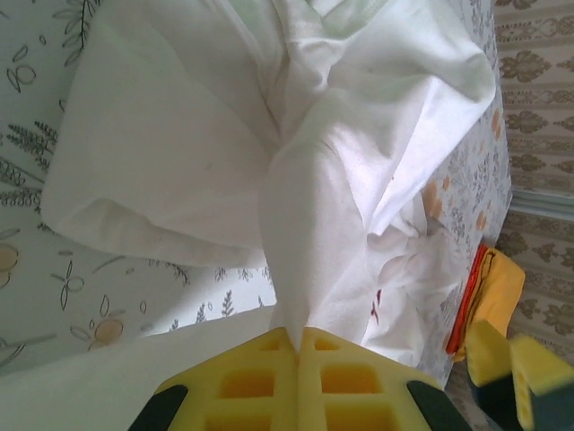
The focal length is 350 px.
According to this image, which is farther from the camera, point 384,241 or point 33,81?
point 384,241

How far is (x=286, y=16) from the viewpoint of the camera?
0.583ft

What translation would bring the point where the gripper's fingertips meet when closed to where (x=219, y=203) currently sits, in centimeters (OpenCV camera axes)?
(-3.5, -4.0, 7.1)

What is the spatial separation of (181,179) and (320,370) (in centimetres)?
11.5

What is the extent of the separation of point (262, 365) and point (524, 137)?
0.812m

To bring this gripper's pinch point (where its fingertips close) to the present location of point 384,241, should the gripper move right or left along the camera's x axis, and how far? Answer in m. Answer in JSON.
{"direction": "right", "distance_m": 0.083}

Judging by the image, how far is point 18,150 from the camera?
12.6 cm

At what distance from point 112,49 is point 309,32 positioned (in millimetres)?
97

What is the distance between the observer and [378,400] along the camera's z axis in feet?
0.194

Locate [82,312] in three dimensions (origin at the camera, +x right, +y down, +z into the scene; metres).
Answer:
(-0.093, 0.043, 0.155)

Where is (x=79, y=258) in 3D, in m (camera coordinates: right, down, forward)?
(-0.091, 0.018, 0.149)

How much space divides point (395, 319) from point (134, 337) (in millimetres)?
299

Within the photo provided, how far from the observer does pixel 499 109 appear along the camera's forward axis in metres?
0.586

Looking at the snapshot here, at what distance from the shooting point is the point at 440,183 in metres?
0.453

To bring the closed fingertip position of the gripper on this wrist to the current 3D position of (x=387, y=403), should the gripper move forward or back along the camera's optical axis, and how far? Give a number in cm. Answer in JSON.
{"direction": "back", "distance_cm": 3.5}

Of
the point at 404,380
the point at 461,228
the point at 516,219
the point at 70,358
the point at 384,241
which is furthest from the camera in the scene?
the point at 516,219

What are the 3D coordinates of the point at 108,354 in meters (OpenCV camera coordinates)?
(-0.088, 0.067, 0.167)

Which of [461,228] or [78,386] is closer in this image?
[78,386]

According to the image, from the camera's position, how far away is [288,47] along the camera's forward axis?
0.181 meters

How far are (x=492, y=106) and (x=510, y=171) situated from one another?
334 millimetres

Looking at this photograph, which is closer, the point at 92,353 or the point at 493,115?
the point at 92,353

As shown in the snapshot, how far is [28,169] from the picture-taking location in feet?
0.423

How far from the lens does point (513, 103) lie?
0.635m

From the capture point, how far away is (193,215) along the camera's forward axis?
0.536ft

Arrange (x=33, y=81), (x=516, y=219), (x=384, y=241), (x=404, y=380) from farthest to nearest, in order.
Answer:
1. (x=516, y=219)
2. (x=384, y=241)
3. (x=33, y=81)
4. (x=404, y=380)

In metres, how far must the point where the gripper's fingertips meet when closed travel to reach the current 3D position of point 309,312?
0.009

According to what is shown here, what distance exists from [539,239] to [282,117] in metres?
0.892
